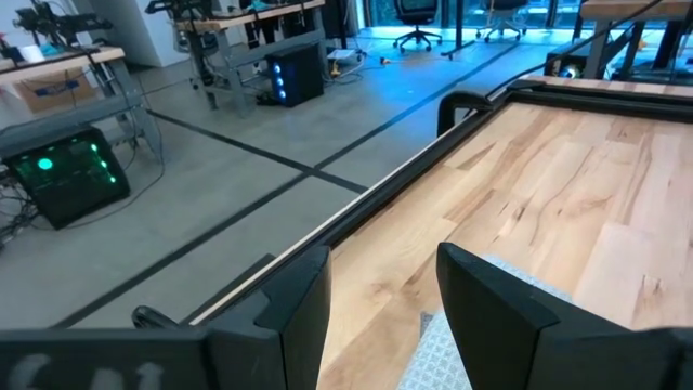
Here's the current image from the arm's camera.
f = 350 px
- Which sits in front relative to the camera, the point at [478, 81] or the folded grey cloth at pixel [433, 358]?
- The folded grey cloth at pixel [433, 358], by the look of it.
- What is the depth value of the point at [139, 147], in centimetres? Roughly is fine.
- 303 cm or so.
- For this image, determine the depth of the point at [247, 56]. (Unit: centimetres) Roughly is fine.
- About 314 cm from the camera.
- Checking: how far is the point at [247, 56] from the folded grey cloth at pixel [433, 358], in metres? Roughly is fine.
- Looks like 3.36 m.
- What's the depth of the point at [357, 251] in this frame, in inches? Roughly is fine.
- I'd estimate 16 in.
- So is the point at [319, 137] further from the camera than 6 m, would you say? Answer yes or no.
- no
